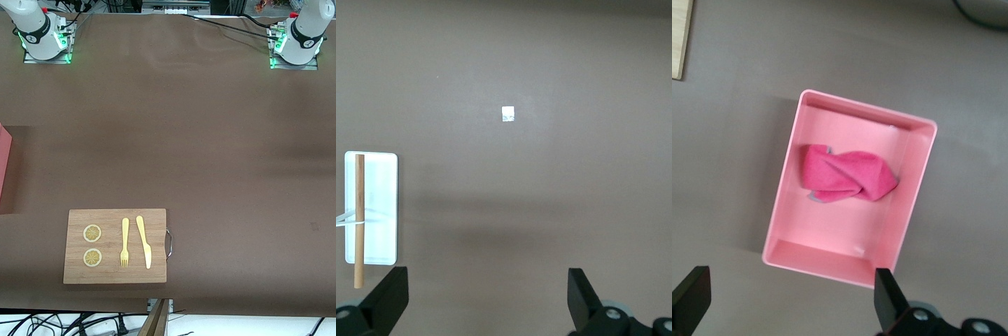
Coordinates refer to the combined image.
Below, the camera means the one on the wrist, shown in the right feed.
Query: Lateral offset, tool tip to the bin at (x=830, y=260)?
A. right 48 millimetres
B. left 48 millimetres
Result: A.
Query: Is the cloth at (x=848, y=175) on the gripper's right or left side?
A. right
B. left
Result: A.
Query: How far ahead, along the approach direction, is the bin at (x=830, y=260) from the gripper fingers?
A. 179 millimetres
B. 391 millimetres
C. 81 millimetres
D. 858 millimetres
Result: B.
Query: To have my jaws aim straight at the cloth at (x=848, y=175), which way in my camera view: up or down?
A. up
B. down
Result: A.
